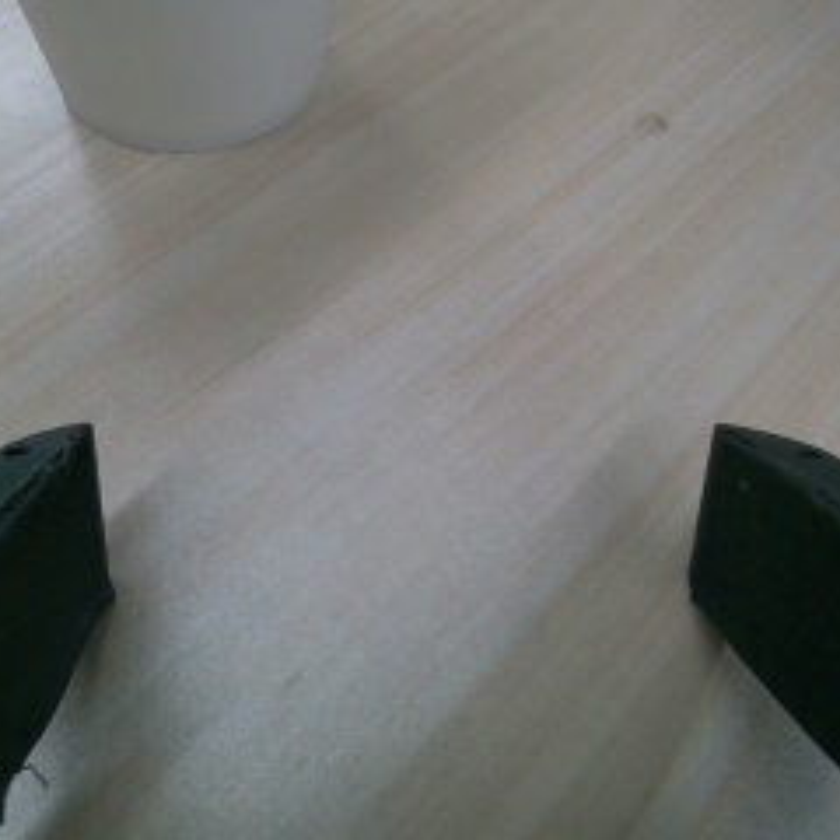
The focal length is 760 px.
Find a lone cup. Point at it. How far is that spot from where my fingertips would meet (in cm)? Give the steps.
Where the fingertips would meet: at (387, 470), depth ~ 11.4 cm
Lone cup: at (183, 61), depth ~ 12.5 cm
Forward = object depth - fingertip depth = 12.5 - 11.4 = 1.1 cm
Right of the fingertips ~ -3.3 cm
Down from the fingertips ~ -6.7 cm
Distance = sqrt(forward**2 + right**2 + down**2) = sqrt(1.1**2 + (-3.3)**2 + (-6.7)**2) = 7.5 cm
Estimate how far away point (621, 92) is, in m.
0.153
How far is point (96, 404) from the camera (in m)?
0.121
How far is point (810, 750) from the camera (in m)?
0.093
